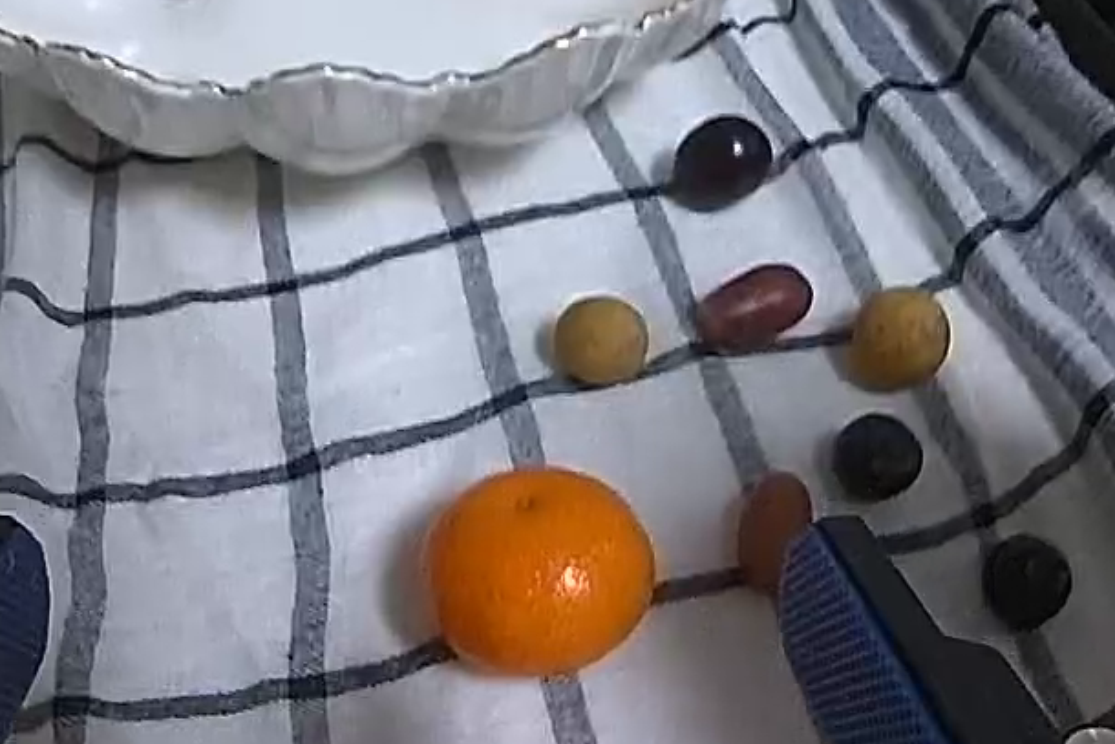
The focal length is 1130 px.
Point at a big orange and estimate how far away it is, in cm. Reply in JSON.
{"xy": [536, 569], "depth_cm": 20.9}
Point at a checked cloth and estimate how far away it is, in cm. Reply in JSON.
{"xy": [154, 633], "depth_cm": 23.5}
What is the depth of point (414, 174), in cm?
33.9
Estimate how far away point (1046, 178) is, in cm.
30.4
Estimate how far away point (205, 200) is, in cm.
33.3
